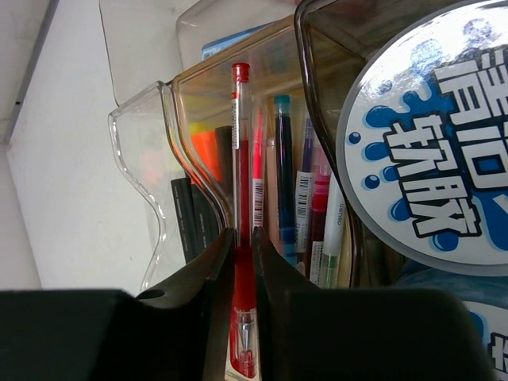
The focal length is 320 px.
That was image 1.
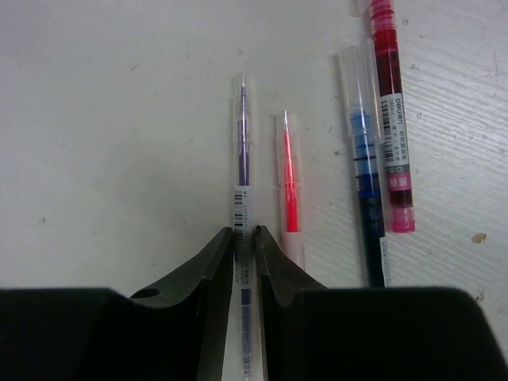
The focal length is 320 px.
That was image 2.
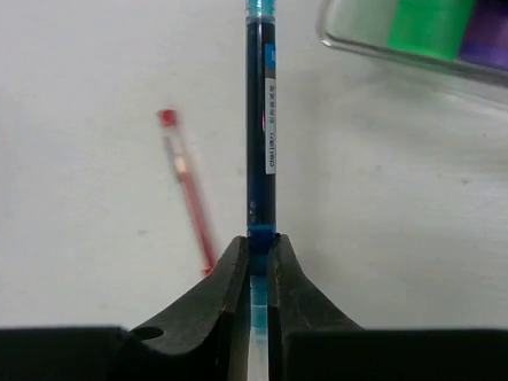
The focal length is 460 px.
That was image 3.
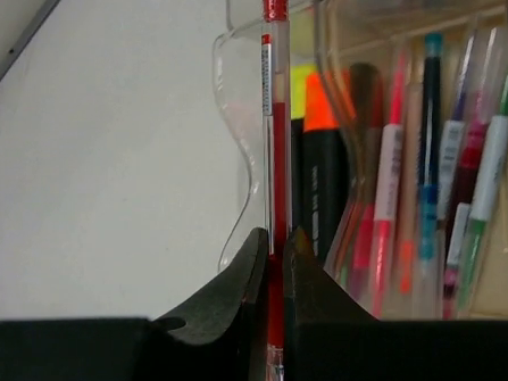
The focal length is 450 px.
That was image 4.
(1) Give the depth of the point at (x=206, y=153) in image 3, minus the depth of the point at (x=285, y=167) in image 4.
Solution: 100 mm
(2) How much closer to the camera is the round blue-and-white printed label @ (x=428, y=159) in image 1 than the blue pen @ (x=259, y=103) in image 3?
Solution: 60 mm
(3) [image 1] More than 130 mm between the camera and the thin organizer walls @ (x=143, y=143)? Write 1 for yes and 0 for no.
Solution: 1
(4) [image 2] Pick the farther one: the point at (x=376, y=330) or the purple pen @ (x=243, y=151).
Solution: The purple pen @ (x=243, y=151)
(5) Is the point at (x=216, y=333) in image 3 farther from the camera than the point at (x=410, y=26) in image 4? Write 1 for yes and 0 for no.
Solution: 0
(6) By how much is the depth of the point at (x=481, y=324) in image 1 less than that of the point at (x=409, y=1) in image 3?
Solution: 78 mm
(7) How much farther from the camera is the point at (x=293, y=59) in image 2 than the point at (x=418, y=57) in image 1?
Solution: 67 mm
